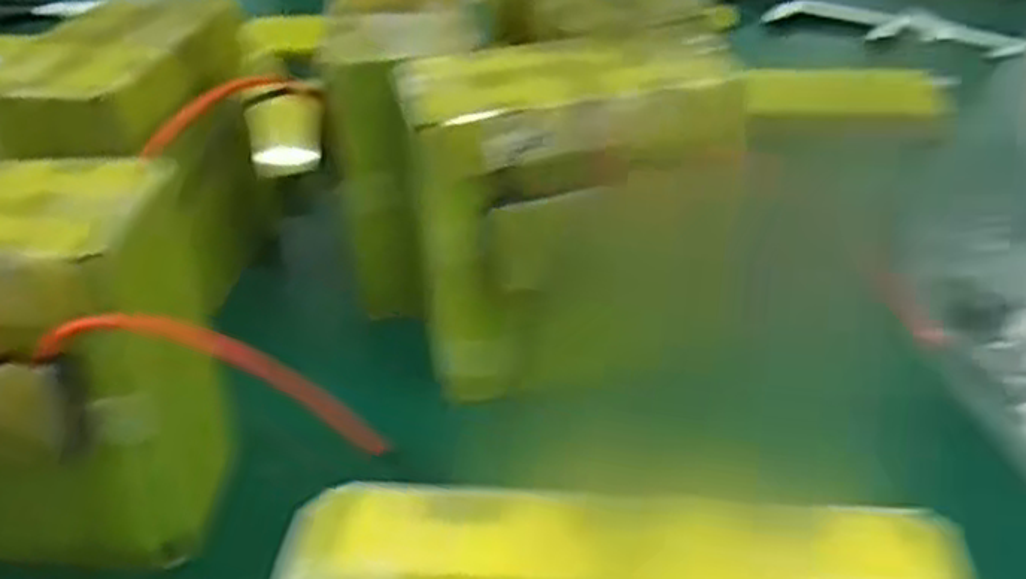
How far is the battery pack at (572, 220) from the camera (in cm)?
49.8
